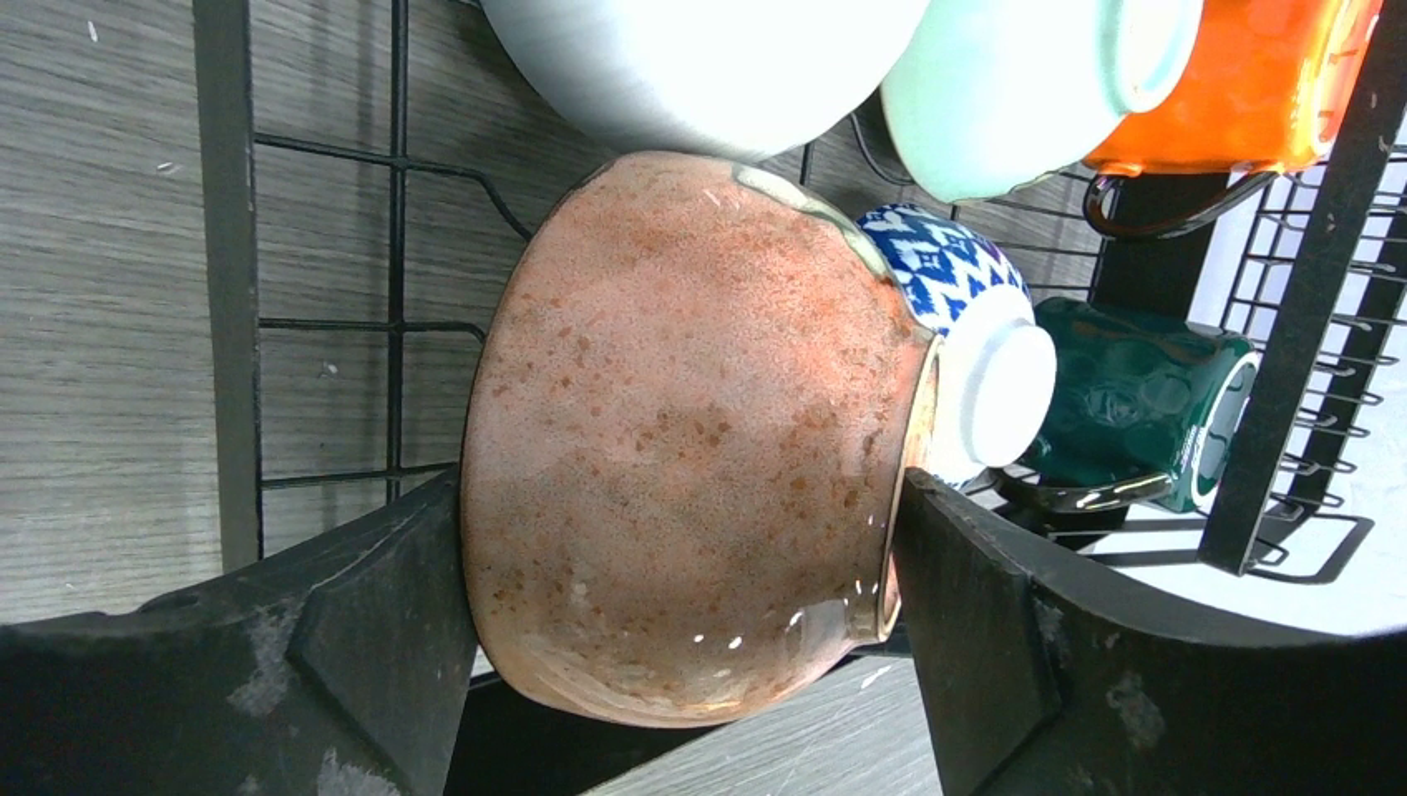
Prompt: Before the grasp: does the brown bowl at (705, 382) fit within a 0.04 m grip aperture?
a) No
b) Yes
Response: a

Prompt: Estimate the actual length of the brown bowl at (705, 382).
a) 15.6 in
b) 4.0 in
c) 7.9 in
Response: b

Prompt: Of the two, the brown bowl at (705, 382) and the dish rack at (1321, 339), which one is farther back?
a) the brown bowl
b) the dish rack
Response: b

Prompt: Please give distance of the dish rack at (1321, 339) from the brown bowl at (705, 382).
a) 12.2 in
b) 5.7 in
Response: a

